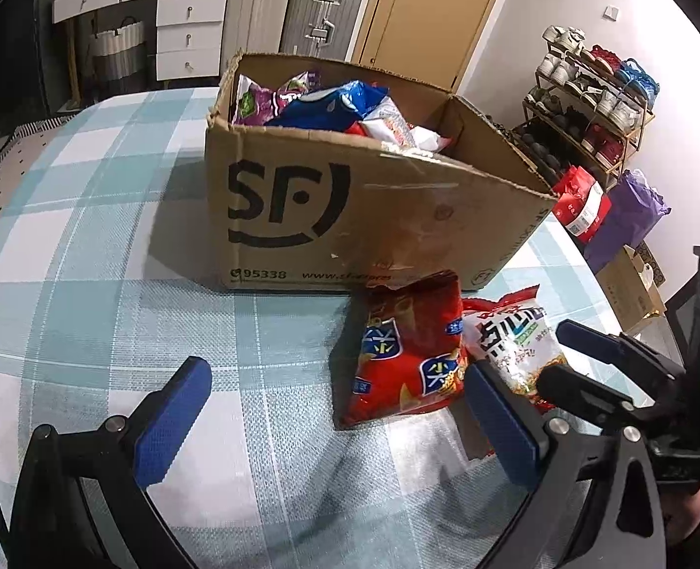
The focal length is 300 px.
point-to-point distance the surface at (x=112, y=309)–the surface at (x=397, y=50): 228.4 cm.
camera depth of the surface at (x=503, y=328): 16.3 cm.
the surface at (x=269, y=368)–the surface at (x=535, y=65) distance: 224.8 cm.
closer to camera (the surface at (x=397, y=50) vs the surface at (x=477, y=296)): The surface at (x=477, y=296).
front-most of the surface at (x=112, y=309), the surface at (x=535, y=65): The surface at (x=112, y=309).
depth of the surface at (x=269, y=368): 15.7 cm.
